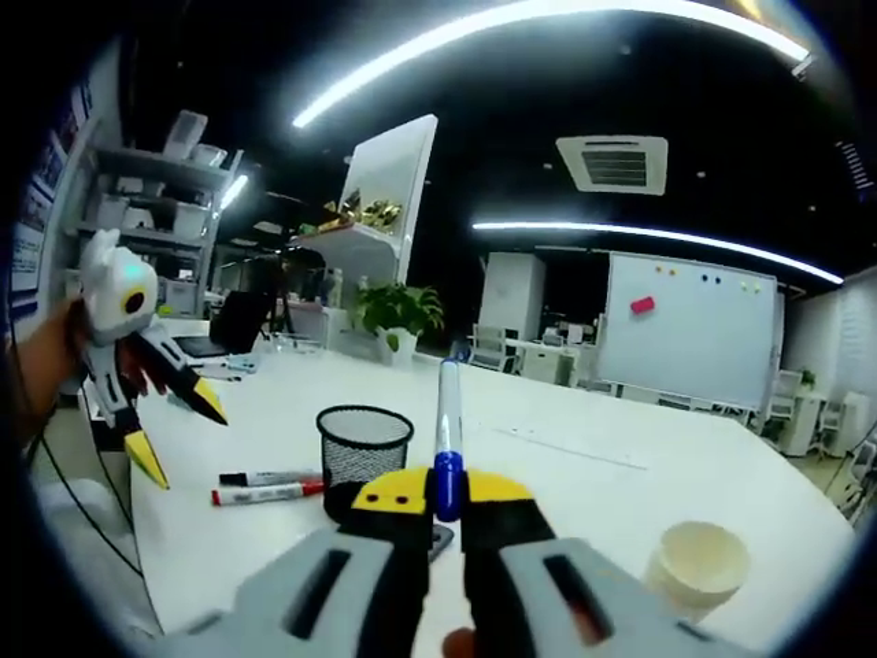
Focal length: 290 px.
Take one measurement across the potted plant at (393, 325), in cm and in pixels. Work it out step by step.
Physical size ≈ 29.2 cm
Edges: (367, 330), (442, 318)
Apparent size = sqrt((442 - 367)^2 + (330 - 318)^2) = 76 px
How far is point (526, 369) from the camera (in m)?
3.115
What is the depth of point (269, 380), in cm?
57.0
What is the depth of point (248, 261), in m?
5.576
